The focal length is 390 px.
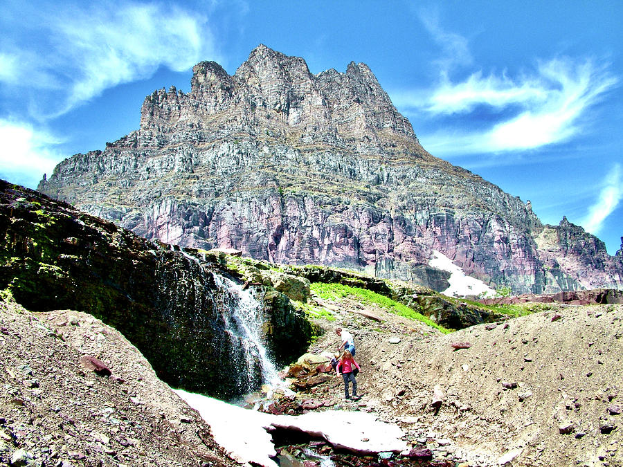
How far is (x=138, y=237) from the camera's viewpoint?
1361 cm

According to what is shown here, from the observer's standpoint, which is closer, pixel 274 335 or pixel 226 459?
pixel 226 459

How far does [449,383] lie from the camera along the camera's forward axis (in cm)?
1048

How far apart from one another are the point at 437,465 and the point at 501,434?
1487mm

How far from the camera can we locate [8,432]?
15.6 feet

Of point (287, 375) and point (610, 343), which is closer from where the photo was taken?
point (610, 343)

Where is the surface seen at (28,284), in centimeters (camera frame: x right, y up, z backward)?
(-670, -121, -926)

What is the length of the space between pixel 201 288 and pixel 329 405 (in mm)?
6489

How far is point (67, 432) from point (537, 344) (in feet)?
33.6

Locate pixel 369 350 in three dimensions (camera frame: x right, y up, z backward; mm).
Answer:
(2227, -4453, -14867)

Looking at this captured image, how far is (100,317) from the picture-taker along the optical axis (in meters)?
10.6

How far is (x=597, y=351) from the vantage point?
28.7ft

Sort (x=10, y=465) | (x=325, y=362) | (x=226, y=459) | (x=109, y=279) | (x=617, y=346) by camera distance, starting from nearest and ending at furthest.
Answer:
(x=10, y=465), (x=226, y=459), (x=617, y=346), (x=109, y=279), (x=325, y=362)

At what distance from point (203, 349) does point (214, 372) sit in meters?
0.86

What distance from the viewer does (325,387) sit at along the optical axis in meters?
13.2

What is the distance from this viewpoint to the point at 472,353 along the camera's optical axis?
11109 millimetres

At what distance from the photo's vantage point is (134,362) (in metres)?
8.29

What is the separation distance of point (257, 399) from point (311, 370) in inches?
90.4

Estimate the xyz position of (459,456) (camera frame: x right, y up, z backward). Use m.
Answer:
(2.98, -4.50, -7.88)

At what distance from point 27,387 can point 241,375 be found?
29.2 ft

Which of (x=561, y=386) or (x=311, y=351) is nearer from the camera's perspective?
(x=561, y=386)

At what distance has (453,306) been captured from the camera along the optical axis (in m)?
30.7

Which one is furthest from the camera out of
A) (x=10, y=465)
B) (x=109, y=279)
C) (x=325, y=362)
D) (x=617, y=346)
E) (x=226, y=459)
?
(x=325, y=362)
